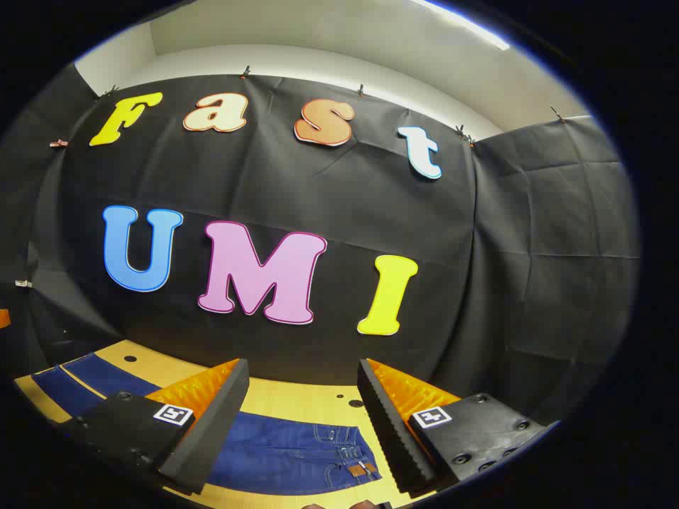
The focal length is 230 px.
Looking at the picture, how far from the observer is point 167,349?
1.810 ft

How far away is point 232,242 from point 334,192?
326 millimetres

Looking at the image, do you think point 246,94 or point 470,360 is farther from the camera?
point 470,360

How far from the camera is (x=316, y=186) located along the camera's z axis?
615mm

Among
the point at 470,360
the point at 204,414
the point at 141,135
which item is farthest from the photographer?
the point at 470,360

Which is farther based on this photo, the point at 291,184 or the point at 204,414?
the point at 291,184

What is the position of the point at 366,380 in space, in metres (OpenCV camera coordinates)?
(0.019, 0.083, 0.113)

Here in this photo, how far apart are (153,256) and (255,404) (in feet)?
1.90

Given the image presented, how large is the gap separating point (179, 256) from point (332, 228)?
45.2 cm

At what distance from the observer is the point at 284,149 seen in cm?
58.3

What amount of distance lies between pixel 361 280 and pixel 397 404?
1.939 ft

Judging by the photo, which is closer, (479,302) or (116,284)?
(116,284)

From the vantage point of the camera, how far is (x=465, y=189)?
31.11 inches

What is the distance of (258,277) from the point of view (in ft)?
1.90

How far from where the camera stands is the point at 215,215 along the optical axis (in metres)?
0.55

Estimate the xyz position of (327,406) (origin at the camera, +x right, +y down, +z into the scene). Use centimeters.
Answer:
(-1.4, 53.4, 55.3)

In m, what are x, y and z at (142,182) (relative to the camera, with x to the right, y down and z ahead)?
(-0.583, -0.264, 0.458)

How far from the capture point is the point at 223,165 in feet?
1.78

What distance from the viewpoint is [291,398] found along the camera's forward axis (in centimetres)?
56.5

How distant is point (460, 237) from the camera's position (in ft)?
2.56

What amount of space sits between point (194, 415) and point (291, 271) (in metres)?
0.56

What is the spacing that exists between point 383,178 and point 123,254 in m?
0.87

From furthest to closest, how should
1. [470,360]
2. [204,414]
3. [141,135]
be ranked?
[470,360], [141,135], [204,414]
